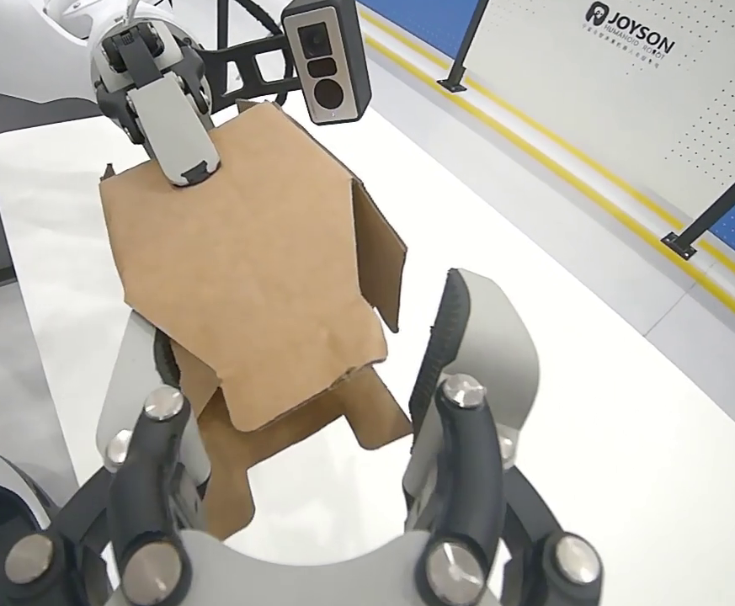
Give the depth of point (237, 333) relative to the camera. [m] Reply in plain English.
Relative to the camera, point (237, 333) sits at a depth of 0.120 m.
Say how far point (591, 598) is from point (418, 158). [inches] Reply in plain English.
Measured point to point, point (591, 598) and point (418, 158) are 25.4 in apart.
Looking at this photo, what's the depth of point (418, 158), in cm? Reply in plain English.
The range from the camera to point (418, 158) is 65.5 cm.
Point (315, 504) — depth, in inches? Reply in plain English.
Point (315, 504) lies at roughly 12.4 in from the camera.
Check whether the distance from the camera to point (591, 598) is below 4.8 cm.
No
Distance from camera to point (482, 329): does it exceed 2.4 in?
Yes
